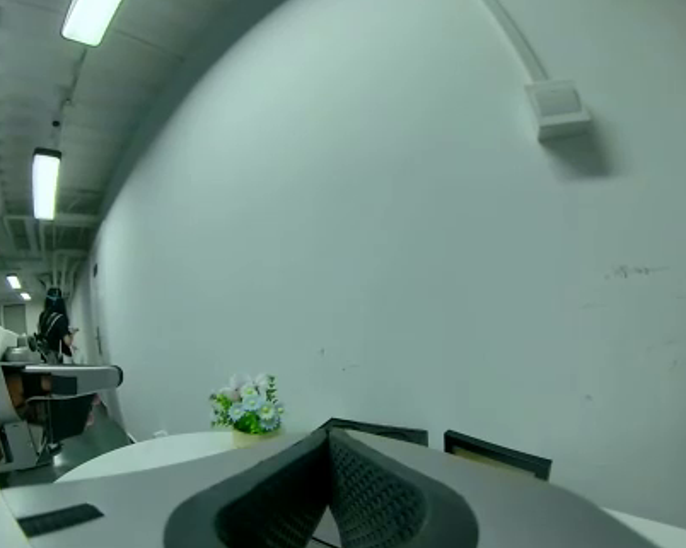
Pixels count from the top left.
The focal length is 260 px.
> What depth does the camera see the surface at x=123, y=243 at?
I'd estimate 151.7 cm.
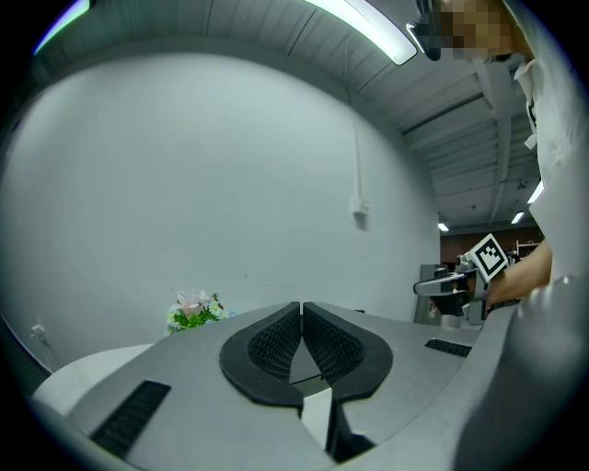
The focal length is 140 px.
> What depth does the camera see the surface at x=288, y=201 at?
I'd estimate 54.0 cm.
